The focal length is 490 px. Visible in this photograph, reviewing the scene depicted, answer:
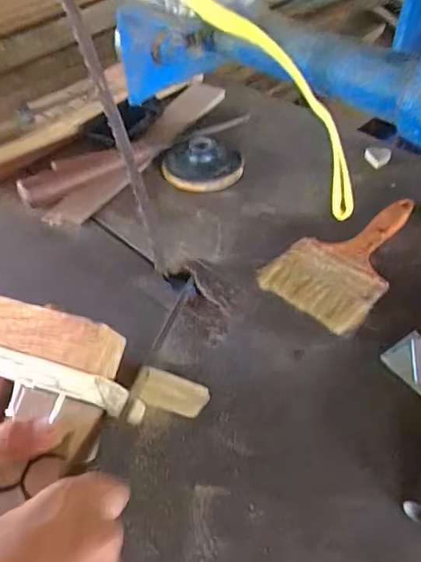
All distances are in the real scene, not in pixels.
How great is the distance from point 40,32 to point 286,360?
52.53 inches

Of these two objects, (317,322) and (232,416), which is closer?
(232,416)

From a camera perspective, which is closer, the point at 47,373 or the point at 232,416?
the point at 47,373

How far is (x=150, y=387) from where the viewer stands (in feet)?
1.129

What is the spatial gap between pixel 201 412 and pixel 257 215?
0.728 ft

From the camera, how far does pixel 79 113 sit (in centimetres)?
59.0

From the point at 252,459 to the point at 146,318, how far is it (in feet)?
0.536

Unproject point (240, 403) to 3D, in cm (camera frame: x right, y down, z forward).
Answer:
(2.2, 9.1, 36.4)

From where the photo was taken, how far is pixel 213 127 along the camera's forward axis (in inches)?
23.61

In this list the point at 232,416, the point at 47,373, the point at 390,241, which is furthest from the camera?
the point at 390,241

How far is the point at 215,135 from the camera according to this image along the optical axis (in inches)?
23.42

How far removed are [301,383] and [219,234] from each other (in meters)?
0.179

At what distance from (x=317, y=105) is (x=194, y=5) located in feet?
0.226

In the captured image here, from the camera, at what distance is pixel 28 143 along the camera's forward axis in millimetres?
563

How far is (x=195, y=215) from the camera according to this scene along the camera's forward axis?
50.9 centimetres

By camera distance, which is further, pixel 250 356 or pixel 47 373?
pixel 250 356

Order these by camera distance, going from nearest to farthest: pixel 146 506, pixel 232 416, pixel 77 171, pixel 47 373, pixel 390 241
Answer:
pixel 47 373 → pixel 146 506 → pixel 232 416 → pixel 390 241 → pixel 77 171

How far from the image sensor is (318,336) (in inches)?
15.69

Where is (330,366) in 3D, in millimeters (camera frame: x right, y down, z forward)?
(94, 66, 383)

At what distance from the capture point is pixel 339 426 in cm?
34.9

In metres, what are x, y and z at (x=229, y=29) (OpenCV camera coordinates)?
(0.008, -0.105, 0.205)

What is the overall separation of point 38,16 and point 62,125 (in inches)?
38.45

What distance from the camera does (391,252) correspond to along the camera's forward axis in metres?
0.457
